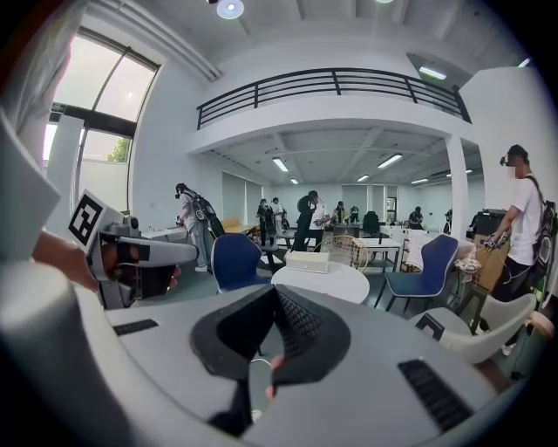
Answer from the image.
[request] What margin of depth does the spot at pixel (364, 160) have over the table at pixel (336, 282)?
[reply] 3.02 m
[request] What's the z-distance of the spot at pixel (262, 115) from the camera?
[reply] 1.84 m
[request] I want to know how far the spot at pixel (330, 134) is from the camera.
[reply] 2.40 m
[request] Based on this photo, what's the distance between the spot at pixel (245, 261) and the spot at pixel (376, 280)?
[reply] 2.03 m
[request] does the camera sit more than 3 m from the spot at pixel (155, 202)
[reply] No
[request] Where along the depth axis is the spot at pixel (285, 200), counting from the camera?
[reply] 5.31 m
